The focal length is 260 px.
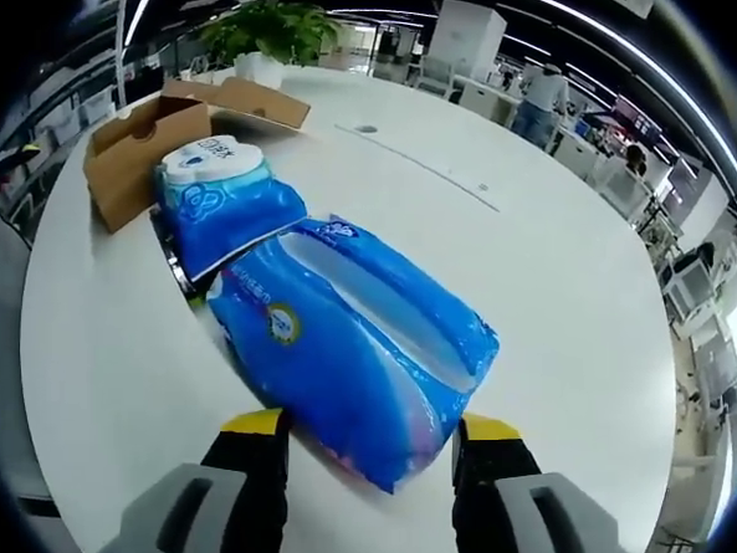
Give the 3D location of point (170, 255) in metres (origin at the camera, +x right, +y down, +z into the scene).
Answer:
(-0.164, -0.020, 0.174)

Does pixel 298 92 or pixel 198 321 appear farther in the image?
pixel 298 92

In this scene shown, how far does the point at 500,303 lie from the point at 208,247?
0.22 metres

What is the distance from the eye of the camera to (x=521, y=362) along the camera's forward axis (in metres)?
0.17

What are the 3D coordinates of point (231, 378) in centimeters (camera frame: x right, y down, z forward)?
(-8.0, 5.8, 13.0)

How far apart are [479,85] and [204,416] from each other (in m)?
3.40

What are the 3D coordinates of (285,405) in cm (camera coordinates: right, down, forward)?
(-3.9, 5.9, 10.6)

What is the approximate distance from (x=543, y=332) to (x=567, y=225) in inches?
10.09

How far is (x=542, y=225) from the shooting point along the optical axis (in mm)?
302

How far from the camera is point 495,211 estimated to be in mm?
291

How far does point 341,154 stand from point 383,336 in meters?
0.28

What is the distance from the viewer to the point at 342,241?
4.91 inches

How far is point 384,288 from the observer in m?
0.11

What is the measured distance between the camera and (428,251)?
221 mm

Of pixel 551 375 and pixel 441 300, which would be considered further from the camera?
pixel 551 375

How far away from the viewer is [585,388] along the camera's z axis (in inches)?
6.13

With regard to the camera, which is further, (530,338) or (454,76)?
(454,76)

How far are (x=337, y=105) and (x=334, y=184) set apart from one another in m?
0.35

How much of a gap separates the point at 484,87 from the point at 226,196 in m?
3.19

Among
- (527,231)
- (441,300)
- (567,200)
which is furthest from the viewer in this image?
(567,200)

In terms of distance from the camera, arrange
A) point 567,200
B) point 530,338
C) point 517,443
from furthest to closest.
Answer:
point 567,200 → point 530,338 → point 517,443

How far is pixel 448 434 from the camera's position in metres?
0.09

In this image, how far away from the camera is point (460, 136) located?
0.47m
